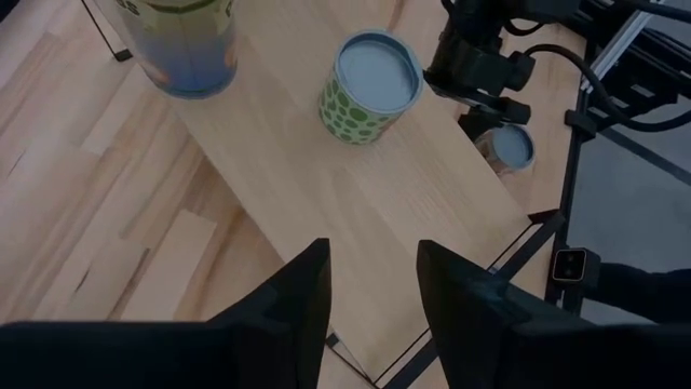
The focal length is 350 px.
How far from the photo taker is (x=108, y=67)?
38.6cm

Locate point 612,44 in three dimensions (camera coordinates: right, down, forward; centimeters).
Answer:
(42.5, -24.6, 55.5)

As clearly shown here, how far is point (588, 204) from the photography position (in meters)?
1.663

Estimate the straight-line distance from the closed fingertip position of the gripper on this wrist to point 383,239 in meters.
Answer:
0.165

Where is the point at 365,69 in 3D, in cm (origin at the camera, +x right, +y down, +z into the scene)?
(1.2, -8.9, 24.1)

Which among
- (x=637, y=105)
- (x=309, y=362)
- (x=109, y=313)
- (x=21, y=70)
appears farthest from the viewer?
(x=637, y=105)

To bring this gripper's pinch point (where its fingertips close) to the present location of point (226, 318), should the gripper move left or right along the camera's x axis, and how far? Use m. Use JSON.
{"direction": "left", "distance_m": 0.031}

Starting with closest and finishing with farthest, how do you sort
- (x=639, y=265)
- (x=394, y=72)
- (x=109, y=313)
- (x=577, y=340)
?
1. (x=577, y=340)
2. (x=394, y=72)
3. (x=109, y=313)
4. (x=639, y=265)

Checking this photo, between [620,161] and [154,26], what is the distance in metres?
2.217

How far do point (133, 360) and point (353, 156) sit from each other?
25.4 centimetres

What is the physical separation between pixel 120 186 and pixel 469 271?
0.387 m

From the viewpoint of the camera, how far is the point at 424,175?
0.972ft

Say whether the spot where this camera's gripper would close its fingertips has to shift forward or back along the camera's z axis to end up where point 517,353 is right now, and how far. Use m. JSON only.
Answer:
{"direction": "back", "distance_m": 0.053}

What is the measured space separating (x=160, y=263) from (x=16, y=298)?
0.121m

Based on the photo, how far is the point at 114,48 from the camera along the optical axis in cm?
39.2

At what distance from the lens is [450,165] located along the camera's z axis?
1.002ft

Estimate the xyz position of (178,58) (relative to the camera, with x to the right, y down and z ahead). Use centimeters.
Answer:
(-10.2, -8.4, 21.0)

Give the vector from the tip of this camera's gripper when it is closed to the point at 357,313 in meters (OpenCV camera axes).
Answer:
(-0.003, 0.065, 0.145)

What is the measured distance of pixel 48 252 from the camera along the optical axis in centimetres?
33.2

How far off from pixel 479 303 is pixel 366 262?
200 mm

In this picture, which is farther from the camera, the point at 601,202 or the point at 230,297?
the point at 601,202

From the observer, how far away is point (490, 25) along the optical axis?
30.7 cm

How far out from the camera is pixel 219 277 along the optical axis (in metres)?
0.368

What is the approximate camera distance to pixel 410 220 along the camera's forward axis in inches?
11.15

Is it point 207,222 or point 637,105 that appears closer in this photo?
point 207,222

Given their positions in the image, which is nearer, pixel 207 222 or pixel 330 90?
pixel 330 90

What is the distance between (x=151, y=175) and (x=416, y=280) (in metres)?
0.295
